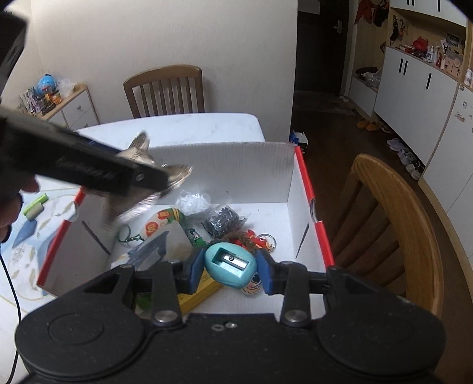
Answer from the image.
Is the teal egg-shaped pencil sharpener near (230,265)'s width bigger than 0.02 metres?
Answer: yes
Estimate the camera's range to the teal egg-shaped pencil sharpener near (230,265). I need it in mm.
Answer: It's 129 millimetres away.
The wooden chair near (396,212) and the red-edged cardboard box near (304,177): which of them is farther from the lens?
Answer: I'd go with the wooden chair.
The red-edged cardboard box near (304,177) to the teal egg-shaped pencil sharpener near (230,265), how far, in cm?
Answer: Around 14.4 centimetres.
